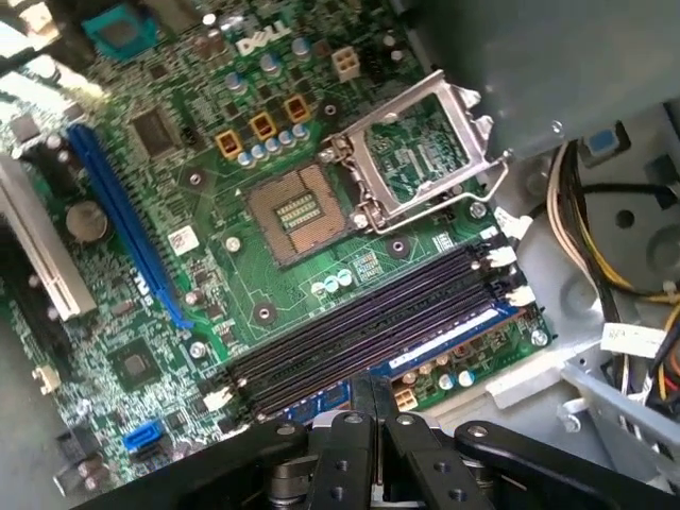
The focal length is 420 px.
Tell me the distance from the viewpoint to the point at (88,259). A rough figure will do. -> 21 cm
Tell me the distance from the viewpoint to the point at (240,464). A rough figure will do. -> 9 cm
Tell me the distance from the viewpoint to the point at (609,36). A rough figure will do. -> 10 cm
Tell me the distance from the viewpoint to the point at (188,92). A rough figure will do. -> 21 cm
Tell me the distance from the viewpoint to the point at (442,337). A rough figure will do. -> 19 cm
